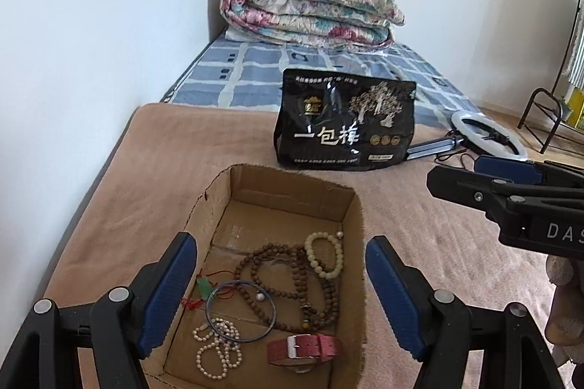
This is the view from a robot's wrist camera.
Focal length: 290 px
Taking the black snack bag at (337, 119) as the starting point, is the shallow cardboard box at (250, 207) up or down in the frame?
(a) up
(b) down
(b) down
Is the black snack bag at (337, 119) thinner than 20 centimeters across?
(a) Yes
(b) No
(a) Yes
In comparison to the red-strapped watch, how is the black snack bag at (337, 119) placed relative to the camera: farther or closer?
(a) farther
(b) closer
(a) farther
